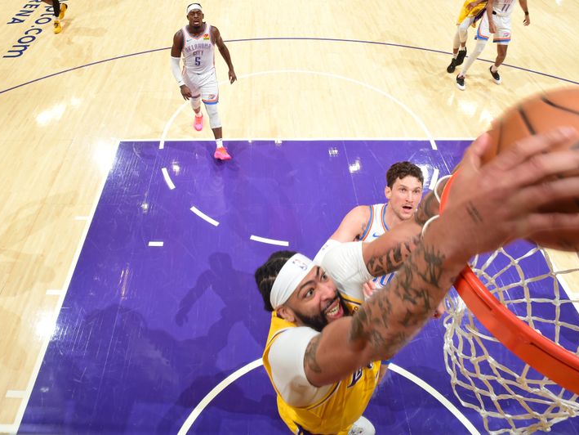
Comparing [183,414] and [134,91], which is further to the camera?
[134,91]

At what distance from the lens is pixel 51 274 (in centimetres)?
440

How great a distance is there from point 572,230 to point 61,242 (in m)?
4.93

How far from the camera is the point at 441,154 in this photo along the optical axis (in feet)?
19.0

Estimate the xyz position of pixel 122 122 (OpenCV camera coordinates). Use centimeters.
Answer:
(-252, -144, 631)

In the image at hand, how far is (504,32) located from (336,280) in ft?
21.3

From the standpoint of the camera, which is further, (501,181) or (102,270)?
(102,270)

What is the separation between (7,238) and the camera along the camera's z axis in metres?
4.74

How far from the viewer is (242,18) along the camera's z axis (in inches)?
367

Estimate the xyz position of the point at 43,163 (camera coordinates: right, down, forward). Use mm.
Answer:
(-3325, -735, 5654)

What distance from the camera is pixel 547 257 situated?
1.88 metres

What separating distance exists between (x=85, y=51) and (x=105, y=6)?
2.52 meters

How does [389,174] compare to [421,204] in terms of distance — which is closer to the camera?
[421,204]

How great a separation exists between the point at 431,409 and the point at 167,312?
2.56 metres

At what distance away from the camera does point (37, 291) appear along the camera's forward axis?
14.0 feet

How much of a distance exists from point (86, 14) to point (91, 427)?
359 inches

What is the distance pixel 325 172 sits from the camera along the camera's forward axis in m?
5.52

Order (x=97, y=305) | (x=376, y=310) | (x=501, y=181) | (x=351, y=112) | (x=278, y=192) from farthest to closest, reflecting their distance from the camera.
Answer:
1. (x=351, y=112)
2. (x=278, y=192)
3. (x=97, y=305)
4. (x=376, y=310)
5. (x=501, y=181)

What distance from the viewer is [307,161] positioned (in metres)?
5.68

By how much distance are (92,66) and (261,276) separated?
7056 mm

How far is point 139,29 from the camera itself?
8848mm

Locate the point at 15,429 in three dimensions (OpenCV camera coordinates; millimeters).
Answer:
(-2133, 1653, 3262)

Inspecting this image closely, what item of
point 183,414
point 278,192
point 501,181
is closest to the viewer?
point 501,181
